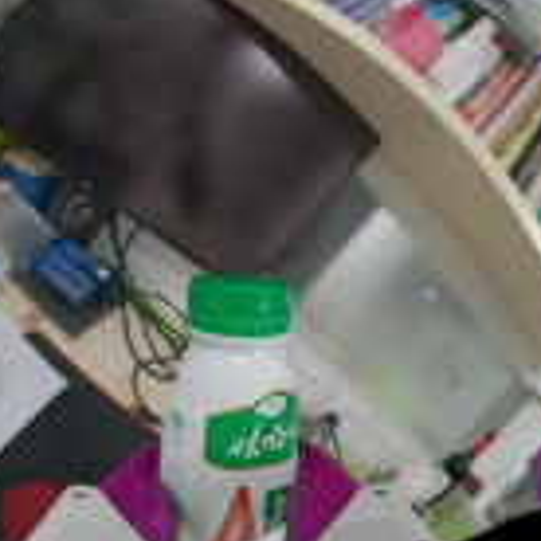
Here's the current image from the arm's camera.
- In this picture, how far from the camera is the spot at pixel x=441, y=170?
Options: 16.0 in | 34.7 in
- 16.0 in
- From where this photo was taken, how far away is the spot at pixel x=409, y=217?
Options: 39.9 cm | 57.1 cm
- 57.1 cm
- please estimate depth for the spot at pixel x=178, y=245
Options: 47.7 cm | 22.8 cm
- 47.7 cm
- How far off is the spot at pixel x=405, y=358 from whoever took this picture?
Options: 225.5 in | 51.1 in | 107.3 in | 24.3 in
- 24.3 in
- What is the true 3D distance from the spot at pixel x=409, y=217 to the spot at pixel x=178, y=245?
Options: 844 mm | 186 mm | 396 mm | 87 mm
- 396 mm
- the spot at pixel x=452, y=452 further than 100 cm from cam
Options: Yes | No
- No
